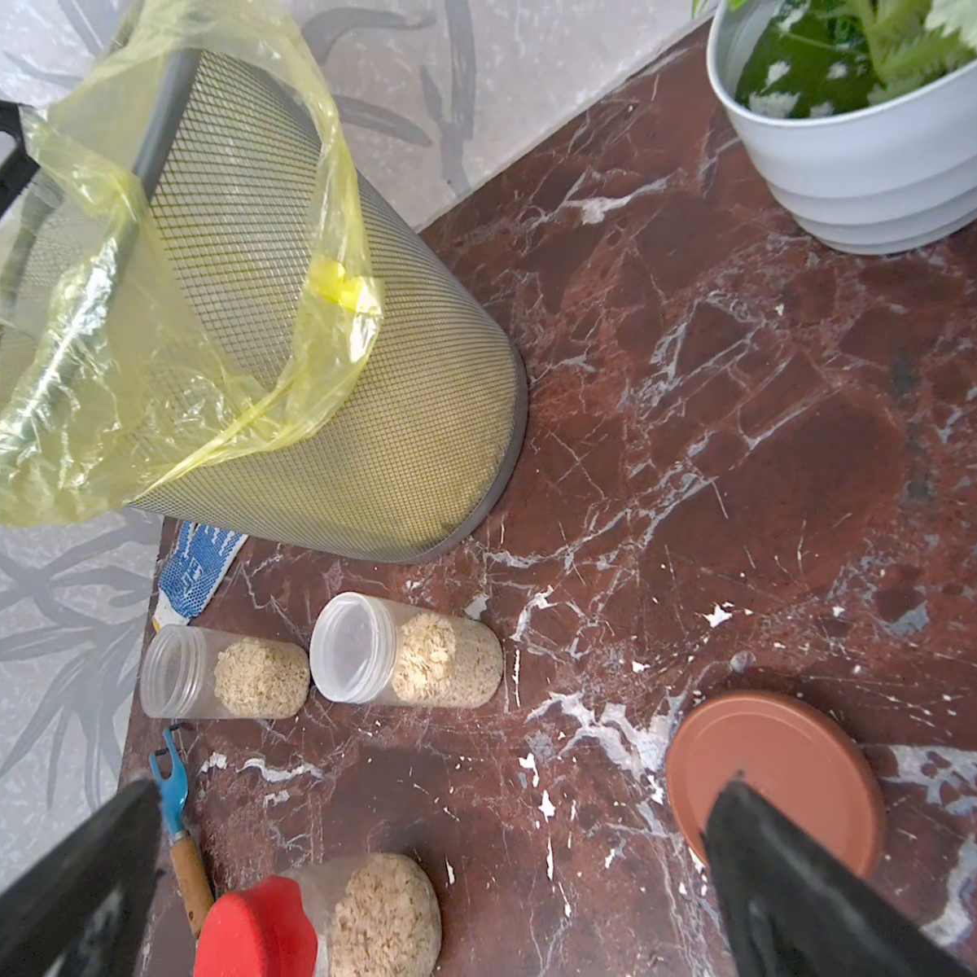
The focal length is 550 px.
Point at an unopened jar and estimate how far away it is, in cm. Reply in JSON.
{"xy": [343, 917], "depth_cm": 30.2}
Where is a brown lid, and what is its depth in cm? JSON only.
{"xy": [755, 734], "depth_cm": 25.3}
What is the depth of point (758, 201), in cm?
33.8
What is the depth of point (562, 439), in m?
0.385
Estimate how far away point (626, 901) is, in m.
0.284
